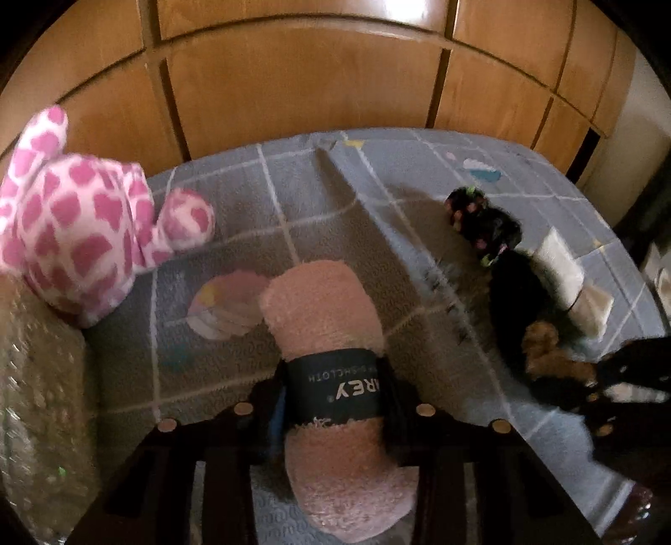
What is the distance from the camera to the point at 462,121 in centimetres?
34.9

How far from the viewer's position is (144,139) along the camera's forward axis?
0.212 meters

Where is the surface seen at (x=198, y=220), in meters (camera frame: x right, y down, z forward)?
(-0.080, -0.043, 0.135)

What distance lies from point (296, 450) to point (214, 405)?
5.8cm

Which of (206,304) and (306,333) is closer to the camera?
(306,333)

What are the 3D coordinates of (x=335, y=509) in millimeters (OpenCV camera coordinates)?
(1, 80, 70)

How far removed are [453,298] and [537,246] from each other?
0.139 meters

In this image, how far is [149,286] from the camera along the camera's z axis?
151 mm

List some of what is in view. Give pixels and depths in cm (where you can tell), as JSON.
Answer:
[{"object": "bubble-wrapped box", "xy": [37, 398]}, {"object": "rolled pink washcloth", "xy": [322, 302], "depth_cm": 11.3}, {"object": "pink-and-white spotted plush toy", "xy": [79, 226]}]

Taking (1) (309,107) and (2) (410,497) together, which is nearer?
(2) (410,497)

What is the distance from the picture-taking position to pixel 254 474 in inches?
3.88

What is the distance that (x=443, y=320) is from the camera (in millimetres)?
149

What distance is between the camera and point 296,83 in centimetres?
23.7

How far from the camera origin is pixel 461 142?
0.996 ft

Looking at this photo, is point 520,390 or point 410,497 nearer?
point 410,497

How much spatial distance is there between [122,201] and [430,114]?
17.13 inches

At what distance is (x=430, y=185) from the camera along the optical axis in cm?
22.8

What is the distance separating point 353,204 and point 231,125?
0.673 feet
